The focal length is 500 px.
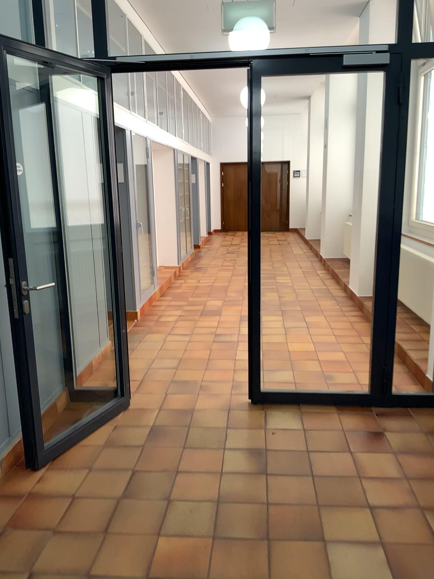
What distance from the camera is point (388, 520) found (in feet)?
7.78

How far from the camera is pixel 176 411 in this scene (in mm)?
3528

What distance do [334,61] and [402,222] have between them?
1084 mm

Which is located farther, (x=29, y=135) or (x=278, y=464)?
(x=29, y=135)

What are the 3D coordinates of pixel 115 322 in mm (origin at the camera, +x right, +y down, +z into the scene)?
(-697, 227, 3441)

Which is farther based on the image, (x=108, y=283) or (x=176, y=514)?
(x=108, y=283)

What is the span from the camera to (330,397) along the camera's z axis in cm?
352

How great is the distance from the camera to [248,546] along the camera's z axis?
2214mm

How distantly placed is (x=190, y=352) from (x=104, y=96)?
7.94 ft

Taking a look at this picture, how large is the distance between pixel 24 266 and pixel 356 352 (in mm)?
3113

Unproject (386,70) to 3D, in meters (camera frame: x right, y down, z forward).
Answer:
(1.04, -1.35, 3.07)

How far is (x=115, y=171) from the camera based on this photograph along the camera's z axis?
334cm

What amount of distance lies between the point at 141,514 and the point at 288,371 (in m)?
2.06

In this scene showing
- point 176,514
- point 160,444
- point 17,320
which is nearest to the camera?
point 176,514

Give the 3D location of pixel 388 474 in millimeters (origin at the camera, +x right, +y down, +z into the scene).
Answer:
(936, 1007, 2743)

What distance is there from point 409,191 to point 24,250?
2.47m

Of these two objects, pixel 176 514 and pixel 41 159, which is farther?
pixel 41 159

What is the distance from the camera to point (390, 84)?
3085 millimetres

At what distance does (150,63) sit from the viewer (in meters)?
3.14

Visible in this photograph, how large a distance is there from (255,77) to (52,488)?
2.66 m

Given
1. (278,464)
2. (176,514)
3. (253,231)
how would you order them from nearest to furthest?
(176,514)
(278,464)
(253,231)

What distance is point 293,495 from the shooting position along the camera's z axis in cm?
258

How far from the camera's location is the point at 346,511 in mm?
2444
